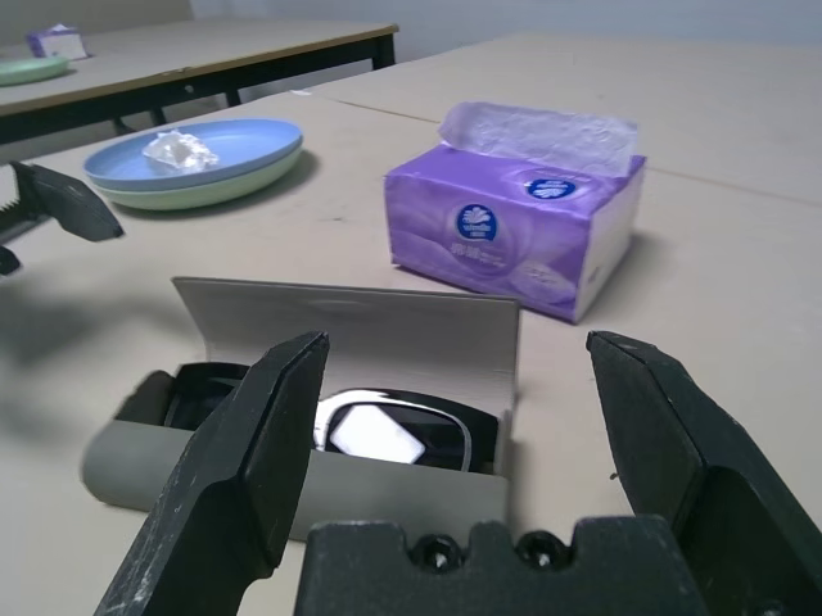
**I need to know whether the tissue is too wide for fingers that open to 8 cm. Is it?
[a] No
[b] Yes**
[a]

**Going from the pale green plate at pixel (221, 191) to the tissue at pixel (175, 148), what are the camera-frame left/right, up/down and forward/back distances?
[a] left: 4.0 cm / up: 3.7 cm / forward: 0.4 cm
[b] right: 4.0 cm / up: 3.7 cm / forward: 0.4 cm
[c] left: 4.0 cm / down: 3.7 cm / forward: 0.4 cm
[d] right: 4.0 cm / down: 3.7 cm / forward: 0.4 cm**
[a]

